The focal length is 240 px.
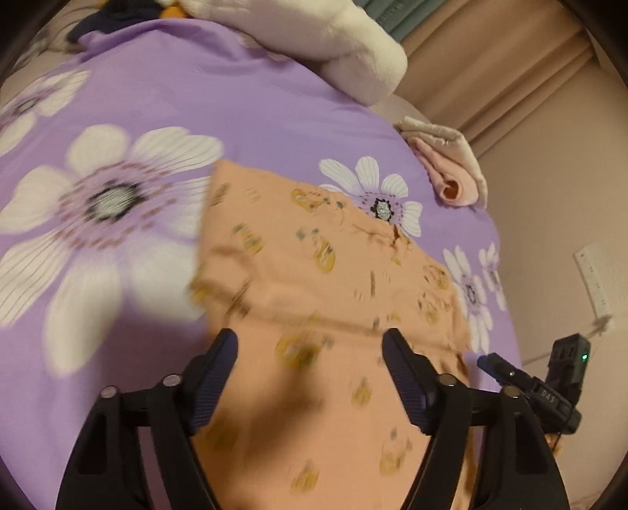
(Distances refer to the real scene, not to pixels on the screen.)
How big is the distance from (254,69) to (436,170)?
0.435 meters

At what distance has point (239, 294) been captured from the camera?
6.23 inches

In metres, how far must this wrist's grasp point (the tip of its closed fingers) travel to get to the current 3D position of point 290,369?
0.044

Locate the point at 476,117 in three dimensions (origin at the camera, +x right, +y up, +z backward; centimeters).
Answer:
(95.5, 89.3, -97.2)

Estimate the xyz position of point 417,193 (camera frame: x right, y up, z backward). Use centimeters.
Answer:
(21.3, 15.6, -44.6)

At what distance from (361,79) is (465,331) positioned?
43.8 centimetres

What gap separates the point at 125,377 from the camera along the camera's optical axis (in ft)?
0.313

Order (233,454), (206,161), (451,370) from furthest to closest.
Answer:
1. (451,370)
2. (206,161)
3. (233,454)

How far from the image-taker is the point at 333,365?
6.98 inches

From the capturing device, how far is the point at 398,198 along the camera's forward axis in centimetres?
38.2

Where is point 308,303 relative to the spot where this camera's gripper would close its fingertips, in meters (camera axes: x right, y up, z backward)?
(-0.004, 0.008, -0.062)

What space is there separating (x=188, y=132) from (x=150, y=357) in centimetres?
23.0

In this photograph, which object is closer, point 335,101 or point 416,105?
point 335,101

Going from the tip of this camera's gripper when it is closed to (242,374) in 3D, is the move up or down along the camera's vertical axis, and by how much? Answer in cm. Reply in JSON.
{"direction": "down", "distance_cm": 2.9}

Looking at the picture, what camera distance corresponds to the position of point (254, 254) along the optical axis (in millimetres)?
173

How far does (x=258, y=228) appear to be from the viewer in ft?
0.599

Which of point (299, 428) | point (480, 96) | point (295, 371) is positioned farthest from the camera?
point (480, 96)

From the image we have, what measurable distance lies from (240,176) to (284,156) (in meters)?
0.102

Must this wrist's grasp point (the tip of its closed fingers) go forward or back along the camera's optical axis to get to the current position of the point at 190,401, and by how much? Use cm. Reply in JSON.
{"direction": "back", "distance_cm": 6.6}

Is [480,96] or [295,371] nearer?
[295,371]

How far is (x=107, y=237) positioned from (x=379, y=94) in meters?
0.470

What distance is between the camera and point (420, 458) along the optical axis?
172 millimetres

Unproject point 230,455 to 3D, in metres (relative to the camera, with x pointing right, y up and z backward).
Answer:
(-0.047, -0.106, -0.102)

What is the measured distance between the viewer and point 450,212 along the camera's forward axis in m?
0.512

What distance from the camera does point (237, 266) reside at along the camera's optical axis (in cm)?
16.5

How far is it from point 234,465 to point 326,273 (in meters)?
0.170
